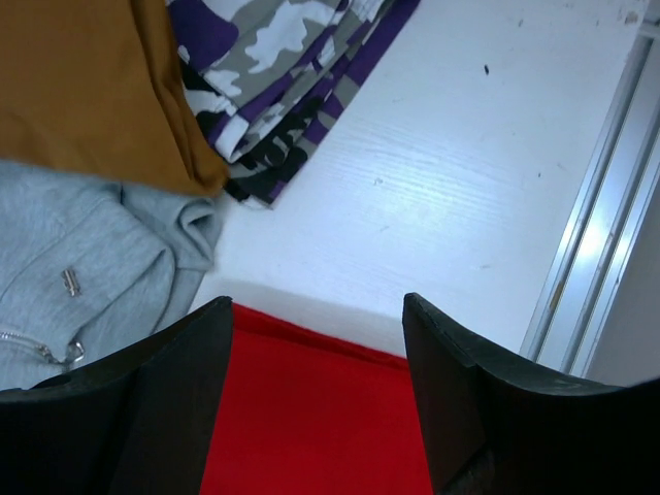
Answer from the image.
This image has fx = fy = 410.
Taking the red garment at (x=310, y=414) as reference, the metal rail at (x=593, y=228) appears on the right side in the photo.
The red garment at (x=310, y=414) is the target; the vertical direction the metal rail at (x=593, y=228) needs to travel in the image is down.
